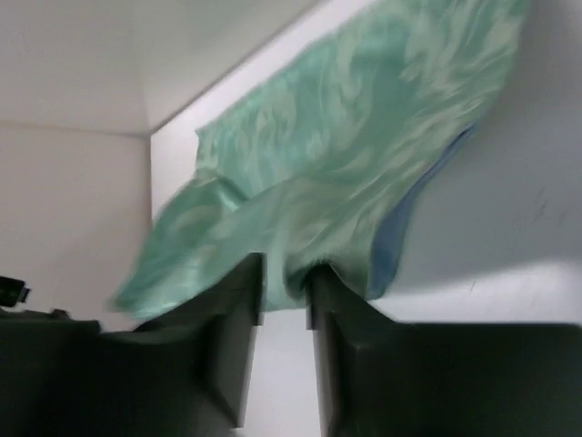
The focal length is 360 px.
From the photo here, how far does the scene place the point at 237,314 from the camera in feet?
0.322

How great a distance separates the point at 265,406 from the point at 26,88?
0.665 metres

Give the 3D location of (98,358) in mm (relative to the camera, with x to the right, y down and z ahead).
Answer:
(-22, 15, 38)

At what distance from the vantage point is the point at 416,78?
33.3 centimetres

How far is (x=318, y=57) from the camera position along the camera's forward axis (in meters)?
0.425

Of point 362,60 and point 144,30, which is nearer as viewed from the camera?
point 362,60

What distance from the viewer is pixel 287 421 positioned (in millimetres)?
471

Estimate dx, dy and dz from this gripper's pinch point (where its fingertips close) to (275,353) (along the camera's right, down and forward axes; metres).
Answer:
(-0.027, 0.170, 0.339)

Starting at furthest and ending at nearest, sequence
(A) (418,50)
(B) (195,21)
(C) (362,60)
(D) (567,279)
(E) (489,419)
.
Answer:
(B) (195,21) → (C) (362,60) → (A) (418,50) → (D) (567,279) → (E) (489,419)

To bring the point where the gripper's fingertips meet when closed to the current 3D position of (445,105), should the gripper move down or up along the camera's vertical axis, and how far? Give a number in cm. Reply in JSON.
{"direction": "up", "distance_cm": 11.3}

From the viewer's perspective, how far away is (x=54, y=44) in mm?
497

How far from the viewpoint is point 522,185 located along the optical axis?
0.881 feet

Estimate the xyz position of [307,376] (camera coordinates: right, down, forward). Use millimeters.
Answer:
(11, 197, 438)

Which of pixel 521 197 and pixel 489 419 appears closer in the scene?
pixel 489 419

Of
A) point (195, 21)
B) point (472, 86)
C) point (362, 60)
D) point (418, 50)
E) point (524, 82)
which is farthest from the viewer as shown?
point (195, 21)

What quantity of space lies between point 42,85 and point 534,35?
2.347 feet

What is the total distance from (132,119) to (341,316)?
0.846 metres

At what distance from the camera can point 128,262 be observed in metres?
0.841

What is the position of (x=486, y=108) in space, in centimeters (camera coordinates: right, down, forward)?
(14.9, -8.5, 28.2)

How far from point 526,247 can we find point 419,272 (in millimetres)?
92

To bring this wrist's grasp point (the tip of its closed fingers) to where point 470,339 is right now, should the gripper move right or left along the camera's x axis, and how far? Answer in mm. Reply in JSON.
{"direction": "right", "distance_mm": 22}

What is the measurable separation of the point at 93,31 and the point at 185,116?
252 millimetres

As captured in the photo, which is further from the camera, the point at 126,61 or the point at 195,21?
the point at 126,61

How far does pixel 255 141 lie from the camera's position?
52.0 centimetres

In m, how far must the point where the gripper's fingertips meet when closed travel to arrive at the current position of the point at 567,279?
0.219

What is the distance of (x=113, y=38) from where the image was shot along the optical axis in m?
0.498

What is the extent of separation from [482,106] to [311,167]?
7.83 inches
